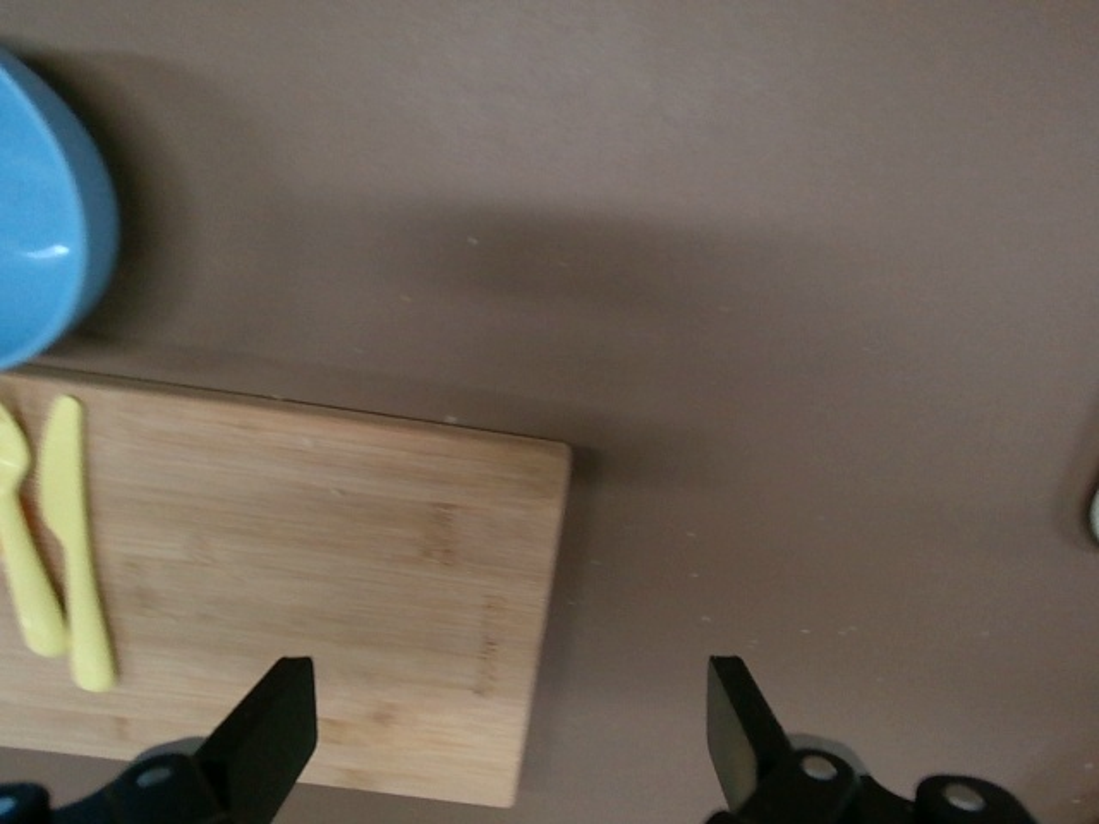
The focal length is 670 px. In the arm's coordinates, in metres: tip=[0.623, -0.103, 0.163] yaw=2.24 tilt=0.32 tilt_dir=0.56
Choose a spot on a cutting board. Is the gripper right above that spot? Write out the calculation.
Cutting board: pixel (383, 548)
Where the gripper would land: (545, 409)
Error right in the image ≈ -0.082 m
Error up in the image ≈ -0.067 m
Image right, in the arm's axes = (cos(yaw), sin(yaw)) = (cos(2.24), sin(2.24)) = (-0.620, 0.784)
Image up, in the arm's axes = (-sin(yaw), cos(yaw)) = (-0.784, -0.620)
Move = error right × image right + error up × image up = -0.082 × (-0.620, 0.784) + (-0.067) × (-0.784, -0.620) = (0.103, -0.023) m
New position = tip + move = (0.623, -0.103) + (0.103, -0.023) = (0.726, -0.126) m
Length of the move = √(0.103² + (-0.023)²) = 0.106 m
Lined up (within 0.02 m)? 0.106 ≥ 0.02, so no
